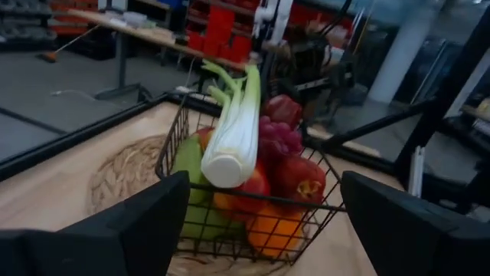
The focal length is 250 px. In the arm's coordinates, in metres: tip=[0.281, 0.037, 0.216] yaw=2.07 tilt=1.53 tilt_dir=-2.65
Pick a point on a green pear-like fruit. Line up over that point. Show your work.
Green pear-like fruit: pixel (189, 152)
Spot straight below the gripper: below the image
Offset right in the image ≈ -0.062 m
Offset up in the image ≈ 0.207 m
Image right, in the arm's axes = (cos(yaw), sin(yaw)) = (cos(2.07), sin(2.07)) = (-0.479, 0.878)
Image up, in the arm's axes = (-sin(yaw), cos(yaw)) = (-0.878, -0.479)
Move = offset right × image right + offset up × image up = -0.062 × (-0.479, 0.878) + 0.207 × (-0.878, -0.479) = (-0.152, -0.154) m
New position = tip + move = (0.281, 0.037) + (-0.152, -0.154) = (0.129, -0.117) m
Distance to move = √((-0.152)² + (-0.154)²) = 0.216 m
Lined up to begin with (within 0.02 m)? 0.216 ≥ 0.02, so no
